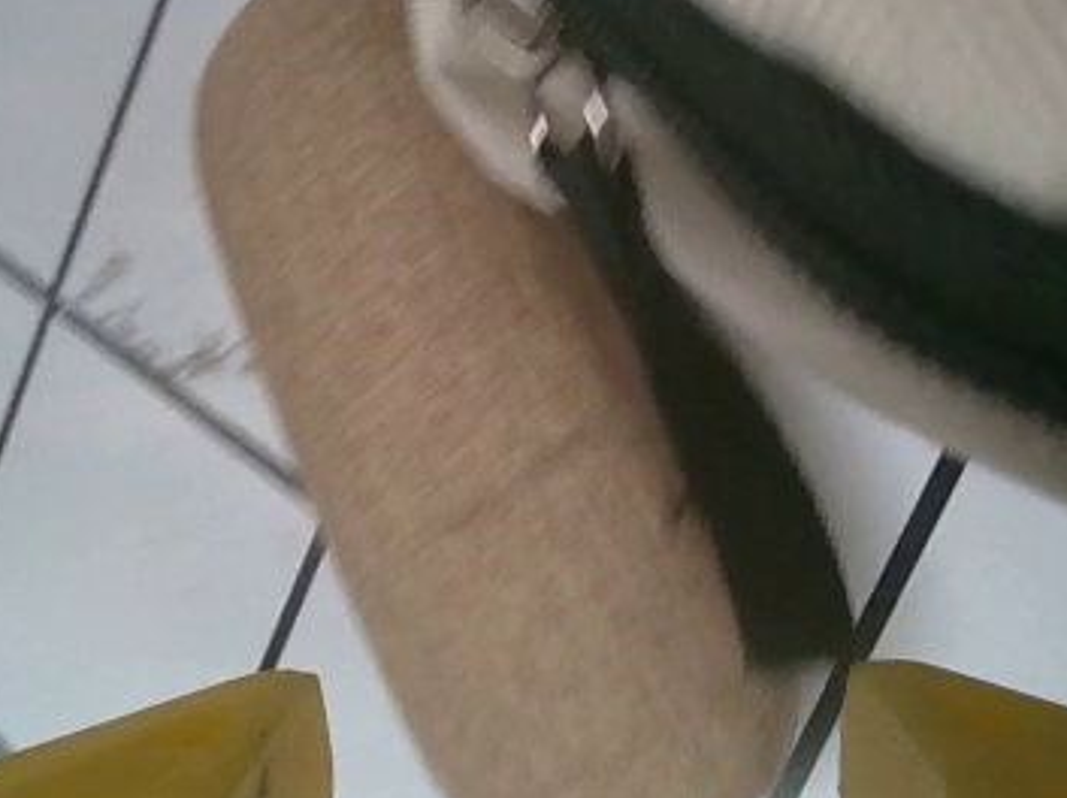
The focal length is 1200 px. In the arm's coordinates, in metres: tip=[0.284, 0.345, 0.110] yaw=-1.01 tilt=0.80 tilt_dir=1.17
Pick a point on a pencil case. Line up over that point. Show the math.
Pencil case: at (470, 460)
Spot straight below the gripper: (913, 615)
Offset right in the image ≈ -0.053 m
Offset up in the image ≈ 0.023 m
Image right, in the arm's axes = (cos(yaw), sin(yaw)) = (cos(-1.01), sin(-1.01)) = (0.532, -0.847)
Image up, in the arm's axes = (-sin(yaw), cos(yaw)) = (0.847, 0.532)
Move = offset right × image right + offset up × image up = -0.053 × (0.532, -0.847) + 0.023 × (0.847, 0.532) = (-0.009, 0.057) m
Goal = tip + move = (0.284, 0.345) + (-0.009, 0.057) = (0.275, 0.402) m
Distance to move = √((-0.009)² + 0.057²) = 0.058 m
Already lined up (within 0.02 m)? 0.058 ≥ 0.02, so no
